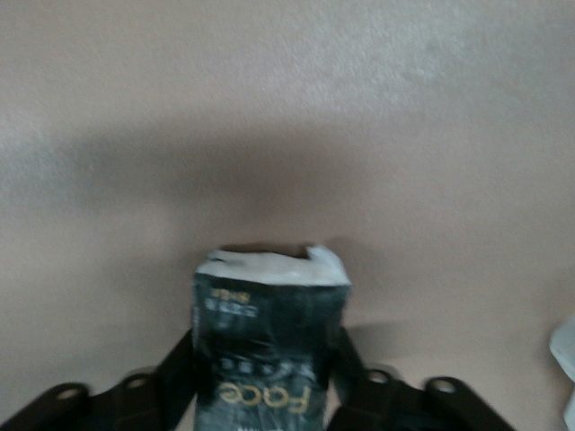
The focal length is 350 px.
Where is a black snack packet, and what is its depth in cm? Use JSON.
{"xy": [268, 309], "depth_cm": 11.7}
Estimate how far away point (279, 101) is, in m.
0.123
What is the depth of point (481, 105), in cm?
12.3
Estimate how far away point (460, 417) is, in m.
0.091
